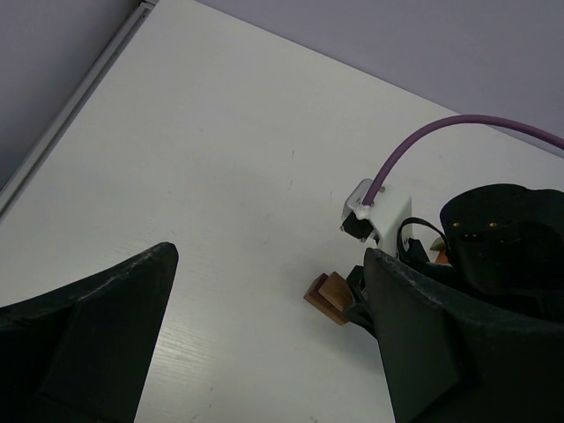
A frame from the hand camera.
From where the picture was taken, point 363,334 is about 44.0 cm away.
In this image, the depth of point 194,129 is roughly 49.7 cm.
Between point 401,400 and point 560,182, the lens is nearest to point 401,400.
